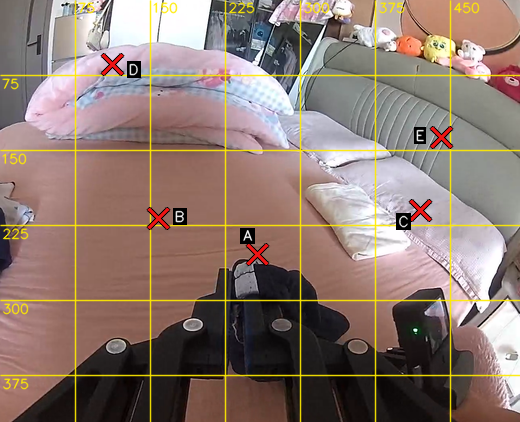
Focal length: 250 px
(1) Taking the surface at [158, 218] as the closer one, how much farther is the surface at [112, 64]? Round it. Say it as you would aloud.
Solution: four inches
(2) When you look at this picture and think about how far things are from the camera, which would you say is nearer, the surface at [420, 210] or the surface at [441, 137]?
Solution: the surface at [420, 210]
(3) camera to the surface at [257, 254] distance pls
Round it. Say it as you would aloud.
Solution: eighteen inches
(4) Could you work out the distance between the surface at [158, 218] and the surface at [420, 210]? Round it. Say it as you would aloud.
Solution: twenty-nine inches
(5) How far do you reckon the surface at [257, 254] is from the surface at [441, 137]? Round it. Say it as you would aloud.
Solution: thirty-eight inches
